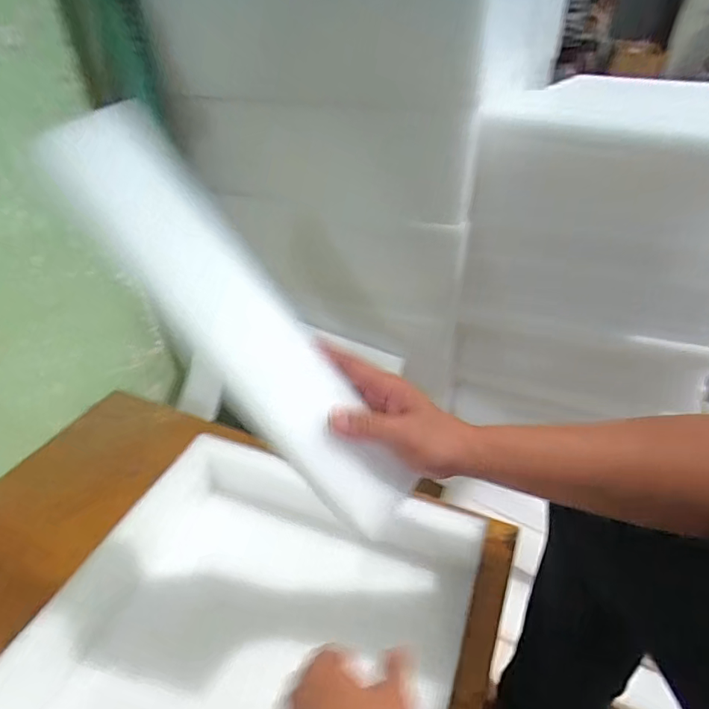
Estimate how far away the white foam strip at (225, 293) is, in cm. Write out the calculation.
Edge pixels: (77, 117), (382, 530)
Real size ≈ 38.7 cm
Size in the image = sqrt((382 - 77)^2 + (530 - 117)^2) = 513 px
Focal length ≈ 480 px
Depth = focal length * real size / size in the image = 480 * 38.7 / 513 = 36.2 cm
